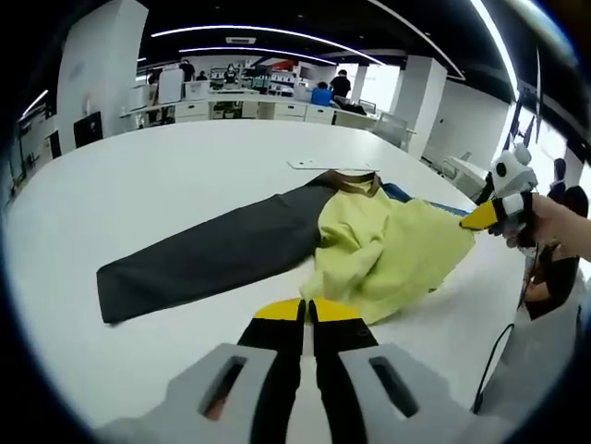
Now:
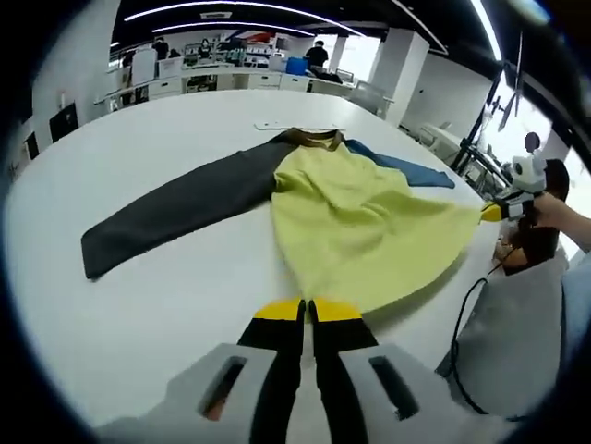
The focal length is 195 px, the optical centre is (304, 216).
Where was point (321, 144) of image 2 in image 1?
[360, 189]
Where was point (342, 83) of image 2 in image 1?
[366, 115]
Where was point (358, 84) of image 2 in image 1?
[382, 116]
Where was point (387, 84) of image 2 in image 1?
[409, 115]
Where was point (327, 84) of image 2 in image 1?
[351, 116]
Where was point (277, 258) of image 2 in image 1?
hidden
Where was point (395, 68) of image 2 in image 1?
[416, 98]
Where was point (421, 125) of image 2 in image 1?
[444, 157]
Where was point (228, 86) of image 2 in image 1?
[253, 114]
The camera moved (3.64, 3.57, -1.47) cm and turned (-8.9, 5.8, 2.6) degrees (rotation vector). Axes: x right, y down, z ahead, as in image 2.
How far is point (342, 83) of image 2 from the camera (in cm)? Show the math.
In image 1: (366, 115)
Lens distortion: too large to triangulate
Estimated depth ≈ 236.4 cm
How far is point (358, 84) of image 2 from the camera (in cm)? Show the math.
In image 1: (382, 116)
Lens distortion: too large to triangulate
Estimated depth ≈ 241.7 cm
